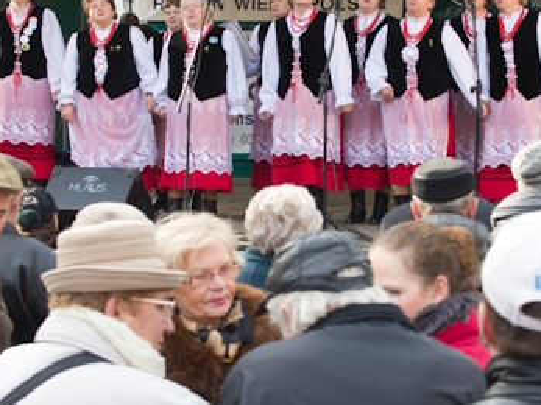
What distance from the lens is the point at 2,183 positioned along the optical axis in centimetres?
320

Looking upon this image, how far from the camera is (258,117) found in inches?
330

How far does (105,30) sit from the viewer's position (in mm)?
8054

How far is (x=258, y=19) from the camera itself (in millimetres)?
12089

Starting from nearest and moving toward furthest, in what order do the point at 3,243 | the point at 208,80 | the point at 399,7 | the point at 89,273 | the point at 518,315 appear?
the point at 518,315
the point at 89,273
the point at 3,243
the point at 208,80
the point at 399,7

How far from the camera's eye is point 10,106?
8.23 metres

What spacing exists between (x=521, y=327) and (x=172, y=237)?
138 centimetres

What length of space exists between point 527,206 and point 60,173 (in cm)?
469

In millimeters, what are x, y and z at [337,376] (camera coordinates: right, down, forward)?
(110, 283, 1805)

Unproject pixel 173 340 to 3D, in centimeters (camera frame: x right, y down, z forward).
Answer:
(-21, 30, 244)

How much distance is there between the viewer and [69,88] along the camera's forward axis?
26.4 feet

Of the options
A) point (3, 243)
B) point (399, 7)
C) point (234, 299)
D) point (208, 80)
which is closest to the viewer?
point (234, 299)

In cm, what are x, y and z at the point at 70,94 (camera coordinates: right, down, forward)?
(-143, -78, 802)

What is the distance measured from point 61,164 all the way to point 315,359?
6.74m

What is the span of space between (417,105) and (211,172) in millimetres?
1534

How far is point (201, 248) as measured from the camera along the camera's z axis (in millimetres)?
2653

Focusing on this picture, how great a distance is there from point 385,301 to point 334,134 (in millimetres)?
5987

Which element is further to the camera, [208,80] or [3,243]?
[208,80]

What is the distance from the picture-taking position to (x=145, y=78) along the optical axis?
7.99 meters

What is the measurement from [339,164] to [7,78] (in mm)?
2516

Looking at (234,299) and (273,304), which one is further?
(234,299)

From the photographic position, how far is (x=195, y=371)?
2.43 m

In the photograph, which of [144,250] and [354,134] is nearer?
[144,250]
